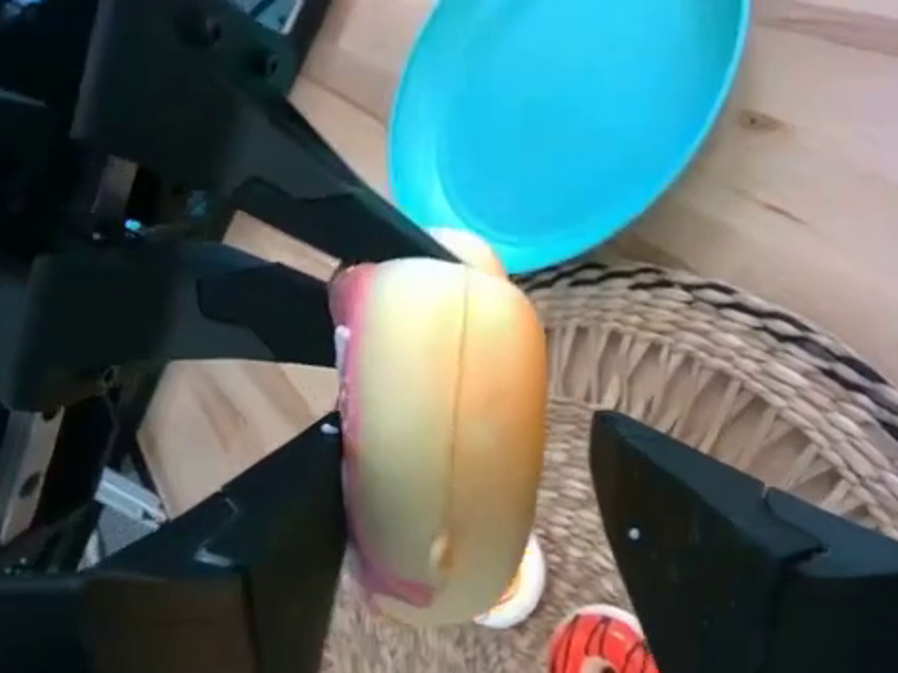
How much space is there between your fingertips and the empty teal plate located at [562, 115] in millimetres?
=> 248 millimetres
